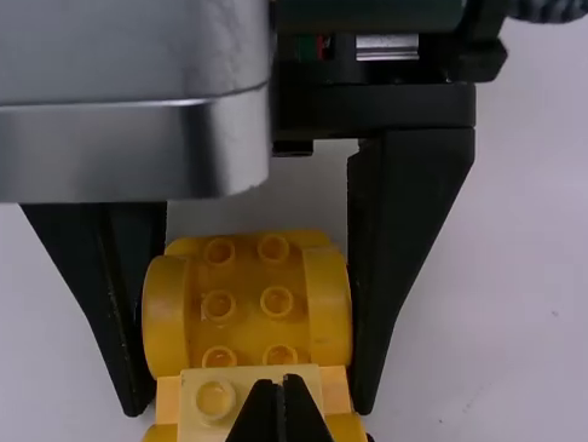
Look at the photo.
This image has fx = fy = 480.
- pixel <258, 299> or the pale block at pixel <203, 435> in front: pale block at pixel <203, 435>
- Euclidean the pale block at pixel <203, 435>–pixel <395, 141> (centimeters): 7.2
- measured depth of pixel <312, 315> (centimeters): 11.4
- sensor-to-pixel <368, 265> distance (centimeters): 10.9
